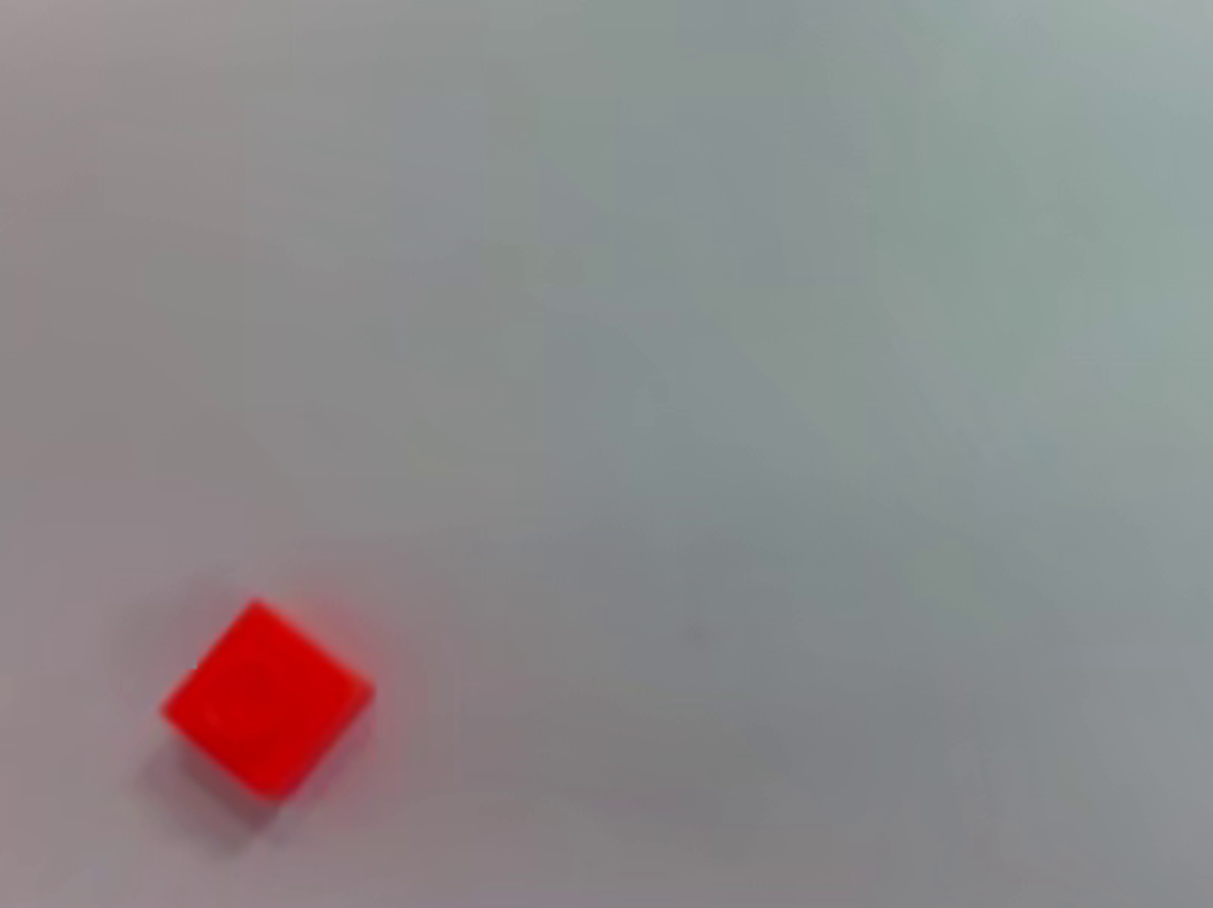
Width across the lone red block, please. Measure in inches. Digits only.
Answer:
0.6
